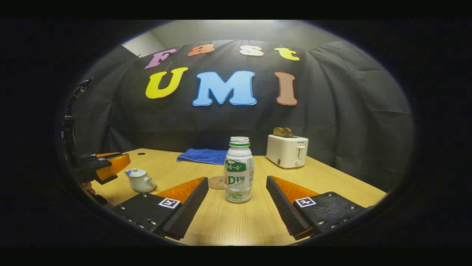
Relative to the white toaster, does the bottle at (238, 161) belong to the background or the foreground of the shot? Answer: the foreground
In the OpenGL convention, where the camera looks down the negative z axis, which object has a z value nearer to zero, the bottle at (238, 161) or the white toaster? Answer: the bottle
